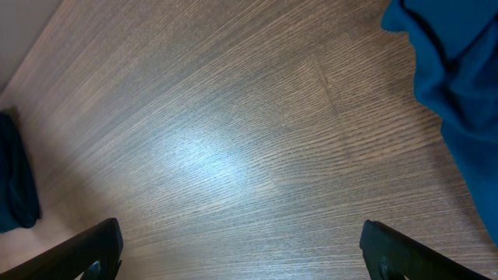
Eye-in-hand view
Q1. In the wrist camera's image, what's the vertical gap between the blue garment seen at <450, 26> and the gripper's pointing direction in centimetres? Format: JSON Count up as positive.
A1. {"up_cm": 7.0}

